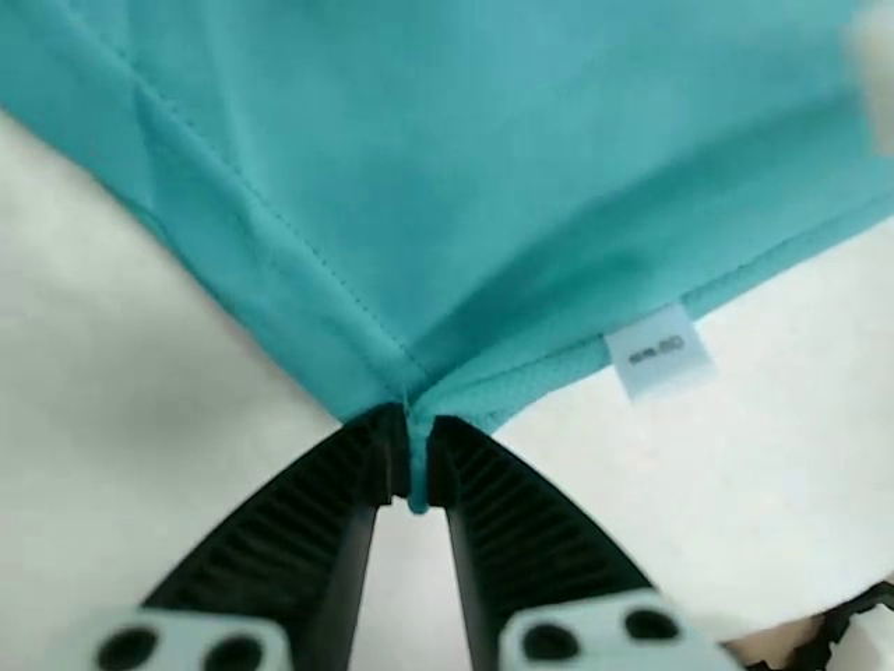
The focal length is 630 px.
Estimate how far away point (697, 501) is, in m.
0.161
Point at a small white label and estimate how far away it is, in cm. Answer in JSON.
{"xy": [657, 357], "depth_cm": 13.5}
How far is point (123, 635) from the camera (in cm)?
7.2
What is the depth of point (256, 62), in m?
0.103
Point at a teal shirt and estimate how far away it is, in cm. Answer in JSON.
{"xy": [463, 182], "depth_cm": 11.4}
